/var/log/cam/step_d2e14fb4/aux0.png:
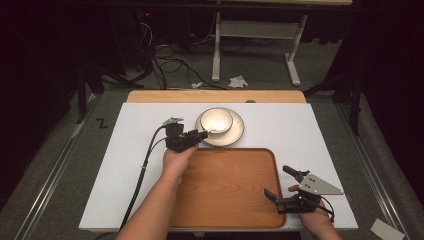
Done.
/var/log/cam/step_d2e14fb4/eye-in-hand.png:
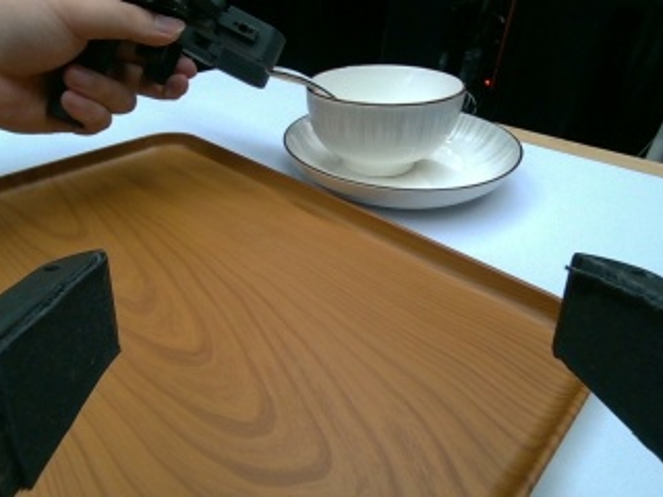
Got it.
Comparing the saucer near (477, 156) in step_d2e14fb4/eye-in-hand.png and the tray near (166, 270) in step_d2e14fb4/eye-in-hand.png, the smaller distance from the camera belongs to the tray.
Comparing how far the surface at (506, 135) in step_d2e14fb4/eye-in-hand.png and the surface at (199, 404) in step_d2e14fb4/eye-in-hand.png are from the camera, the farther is the surface at (506, 135) in step_d2e14fb4/eye-in-hand.png.
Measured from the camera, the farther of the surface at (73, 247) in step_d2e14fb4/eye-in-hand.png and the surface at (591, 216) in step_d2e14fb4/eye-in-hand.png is the surface at (591, 216) in step_d2e14fb4/eye-in-hand.png.
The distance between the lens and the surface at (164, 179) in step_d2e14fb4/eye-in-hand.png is 0.356m.
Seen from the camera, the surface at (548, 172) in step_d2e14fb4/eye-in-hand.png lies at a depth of 0.399m.
